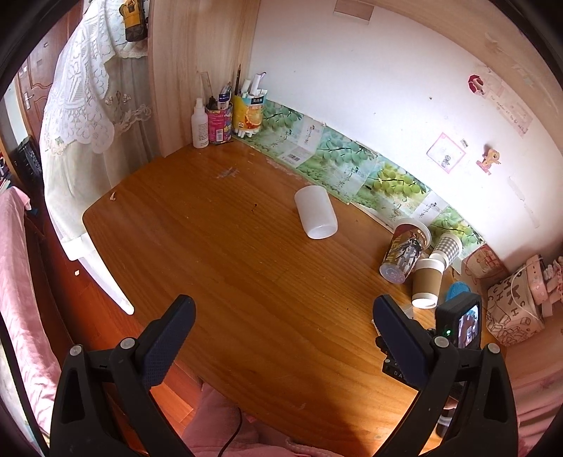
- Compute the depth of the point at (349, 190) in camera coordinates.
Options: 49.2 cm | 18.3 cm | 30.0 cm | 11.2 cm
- 49.2 cm
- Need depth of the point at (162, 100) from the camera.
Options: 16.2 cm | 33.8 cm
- 33.8 cm
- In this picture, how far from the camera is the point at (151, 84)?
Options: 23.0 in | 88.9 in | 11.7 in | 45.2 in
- 11.7 in
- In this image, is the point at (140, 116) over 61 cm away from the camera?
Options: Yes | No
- No
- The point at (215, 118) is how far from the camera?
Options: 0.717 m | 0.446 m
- 0.446 m
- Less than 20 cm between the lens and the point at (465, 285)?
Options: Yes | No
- No
